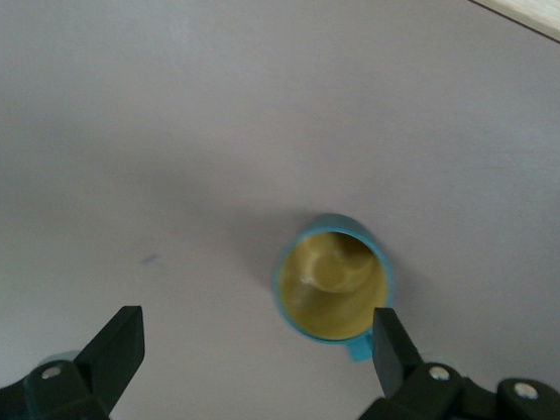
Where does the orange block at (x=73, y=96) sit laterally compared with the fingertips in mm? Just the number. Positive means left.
Orange block not found
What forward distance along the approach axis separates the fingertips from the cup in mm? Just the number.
192
